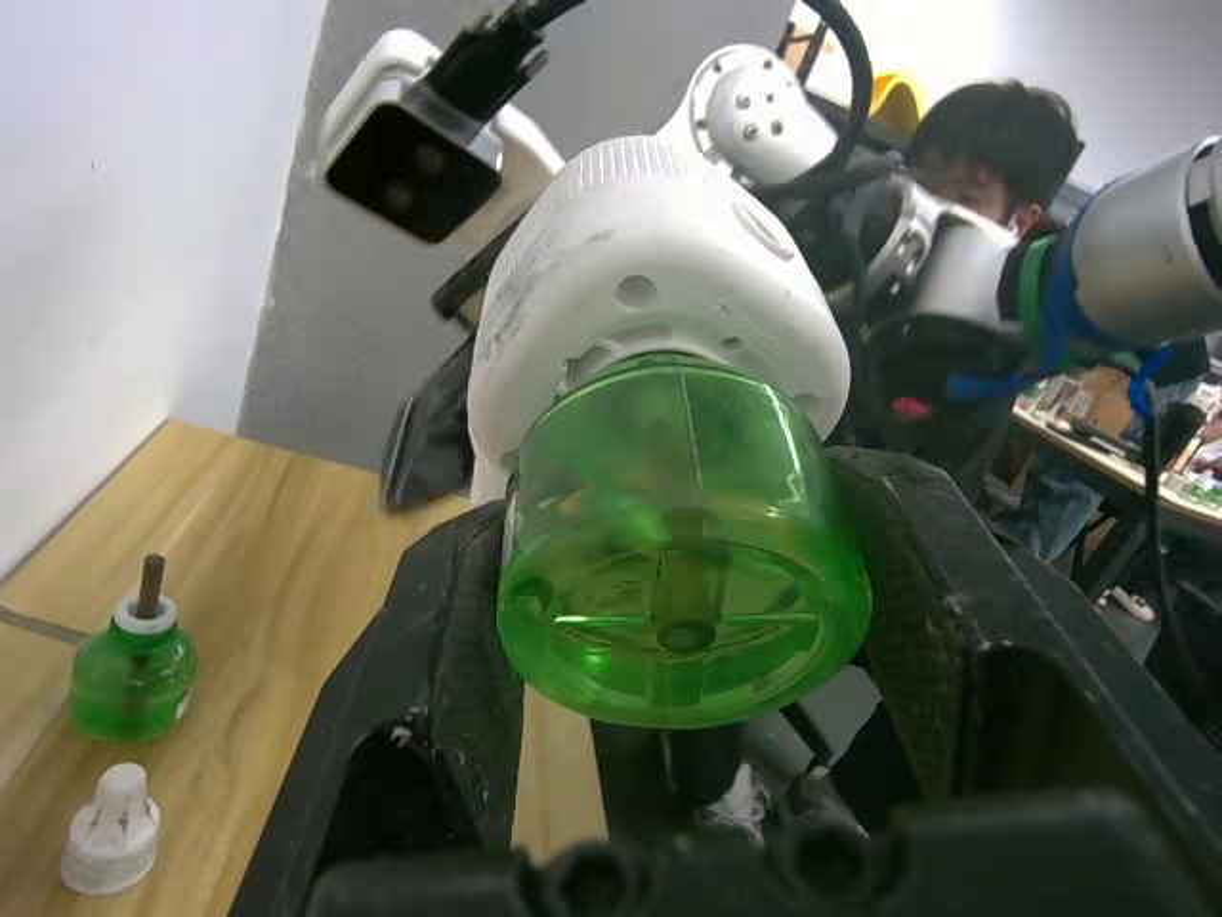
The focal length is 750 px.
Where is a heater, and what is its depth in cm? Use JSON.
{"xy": [652, 270], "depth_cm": 9.9}
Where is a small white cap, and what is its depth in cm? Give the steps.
Location: (111, 841)
Edge pixels: (73, 820), (158, 841)
Size in pixels = sqrt((158 - 73)**2 + (841 - 820)**2) = 88 px
Actual size ~ 2.9 cm
Distance = focal length * actual size / size in pixels = 750 * 2.9 / 88 = 24.7 cm
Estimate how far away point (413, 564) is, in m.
0.08
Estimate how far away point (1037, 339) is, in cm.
30.2
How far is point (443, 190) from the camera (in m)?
0.21
